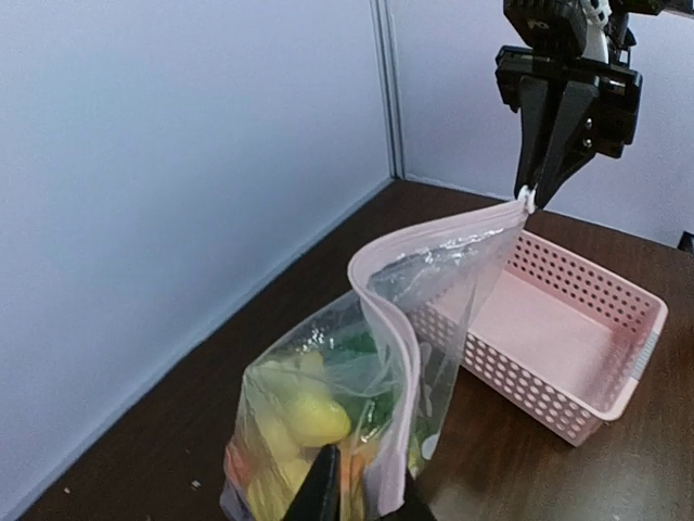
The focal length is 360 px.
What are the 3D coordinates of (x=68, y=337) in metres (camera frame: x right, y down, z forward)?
(-0.373, 0.084, 0.367)

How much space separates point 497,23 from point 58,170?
0.762 meters

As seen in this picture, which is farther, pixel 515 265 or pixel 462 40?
pixel 462 40

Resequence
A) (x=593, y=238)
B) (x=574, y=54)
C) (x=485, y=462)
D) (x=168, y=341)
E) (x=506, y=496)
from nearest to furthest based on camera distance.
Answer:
1. (x=574, y=54)
2. (x=506, y=496)
3. (x=485, y=462)
4. (x=168, y=341)
5. (x=593, y=238)

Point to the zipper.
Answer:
(434, 230)

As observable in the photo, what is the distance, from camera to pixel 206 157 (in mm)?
481

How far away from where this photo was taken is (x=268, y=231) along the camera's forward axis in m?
0.616

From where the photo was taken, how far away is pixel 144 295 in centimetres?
45.4

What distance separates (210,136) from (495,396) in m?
0.512

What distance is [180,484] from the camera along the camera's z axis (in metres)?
0.341

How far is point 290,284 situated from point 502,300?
34.0 centimetres

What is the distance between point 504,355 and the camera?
338 millimetres

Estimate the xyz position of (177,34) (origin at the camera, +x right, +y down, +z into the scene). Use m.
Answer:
(-0.239, -0.317, 0.376)

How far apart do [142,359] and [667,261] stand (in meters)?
0.908

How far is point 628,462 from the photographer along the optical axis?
0.929 ft

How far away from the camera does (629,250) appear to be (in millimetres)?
549

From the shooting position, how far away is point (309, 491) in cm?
6.8

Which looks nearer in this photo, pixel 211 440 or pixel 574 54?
pixel 574 54
